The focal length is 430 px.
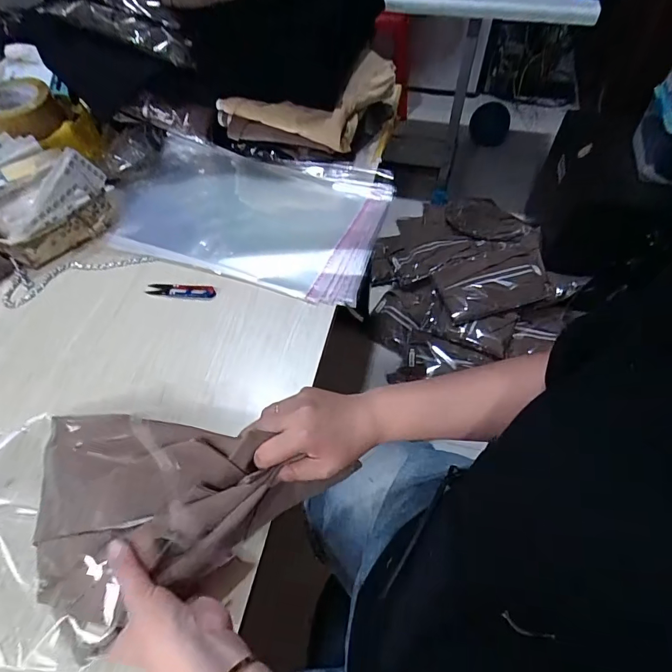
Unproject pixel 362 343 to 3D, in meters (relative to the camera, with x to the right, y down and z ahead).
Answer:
(0.092, 0.028, 1.479)

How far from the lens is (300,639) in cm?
54.0

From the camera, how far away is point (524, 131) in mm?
2496

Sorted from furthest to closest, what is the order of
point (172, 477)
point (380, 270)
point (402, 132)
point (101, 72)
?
point (402, 132) → point (380, 270) → point (101, 72) → point (172, 477)

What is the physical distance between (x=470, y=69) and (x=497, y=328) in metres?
1.824

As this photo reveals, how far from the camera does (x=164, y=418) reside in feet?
1.982

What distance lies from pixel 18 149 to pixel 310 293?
1.783ft

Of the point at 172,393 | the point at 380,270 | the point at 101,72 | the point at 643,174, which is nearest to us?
the point at 172,393

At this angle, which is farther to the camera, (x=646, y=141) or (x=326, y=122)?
(x=646, y=141)

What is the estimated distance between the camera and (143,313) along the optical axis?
636 mm

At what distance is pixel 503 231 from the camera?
5.598 feet

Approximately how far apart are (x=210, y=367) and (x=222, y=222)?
0.847ft

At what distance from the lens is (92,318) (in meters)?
0.629

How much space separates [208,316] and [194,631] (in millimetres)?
412

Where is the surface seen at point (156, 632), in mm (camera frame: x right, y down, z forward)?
(-132, 219, 310)

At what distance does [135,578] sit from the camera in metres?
0.337

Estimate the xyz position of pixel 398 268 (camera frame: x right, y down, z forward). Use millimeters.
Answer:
(236, -254, 1640)

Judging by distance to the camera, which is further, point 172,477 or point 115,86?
point 115,86

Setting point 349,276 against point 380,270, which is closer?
point 349,276

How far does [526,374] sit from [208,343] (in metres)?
0.431

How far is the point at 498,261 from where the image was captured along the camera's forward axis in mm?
1488

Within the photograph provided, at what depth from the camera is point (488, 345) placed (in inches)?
53.93

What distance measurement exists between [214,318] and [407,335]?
0.955m
